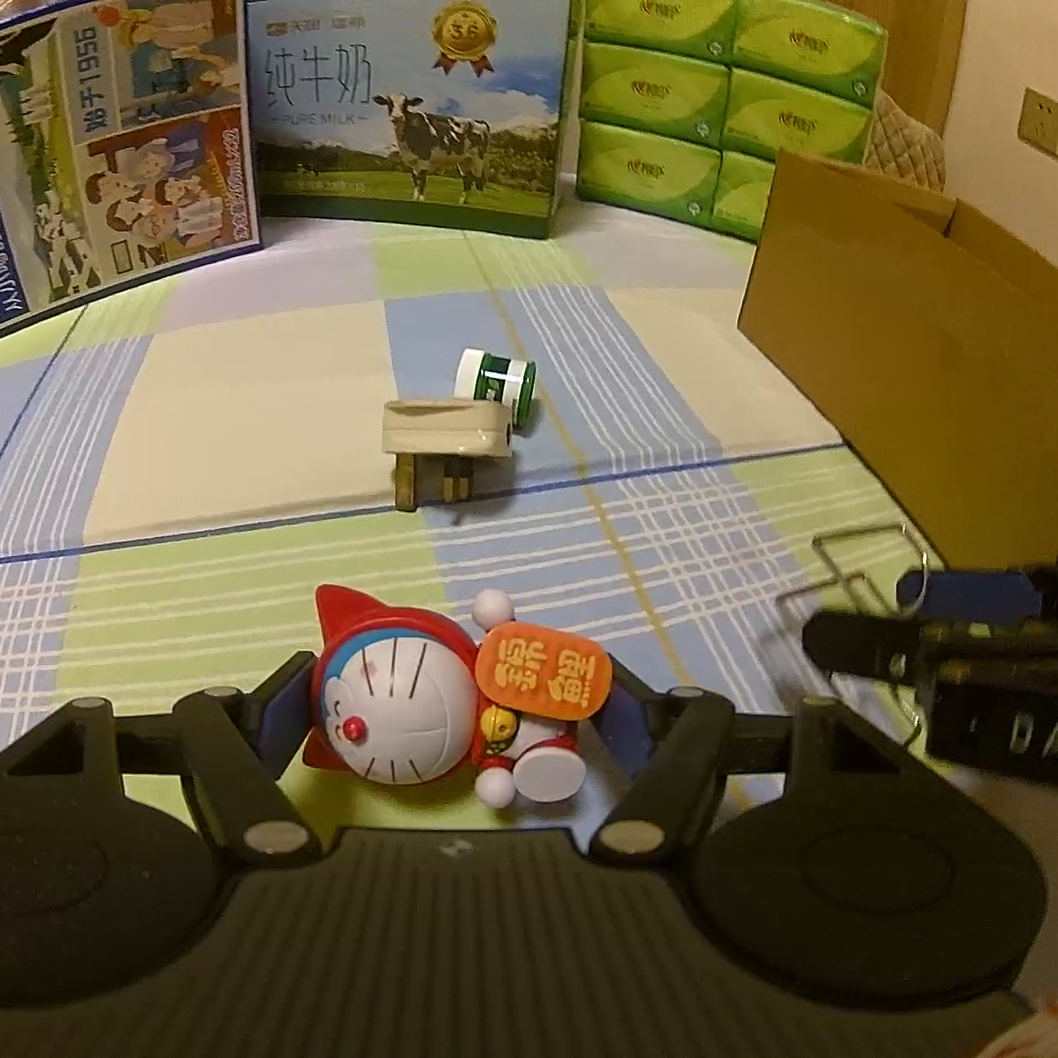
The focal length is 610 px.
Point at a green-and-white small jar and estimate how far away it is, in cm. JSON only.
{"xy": [486, 376], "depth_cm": 26.2}
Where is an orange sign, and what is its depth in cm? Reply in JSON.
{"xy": [531, 670], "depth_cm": 13.0}
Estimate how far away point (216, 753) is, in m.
0.078
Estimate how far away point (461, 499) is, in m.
0.248
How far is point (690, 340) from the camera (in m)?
0.346
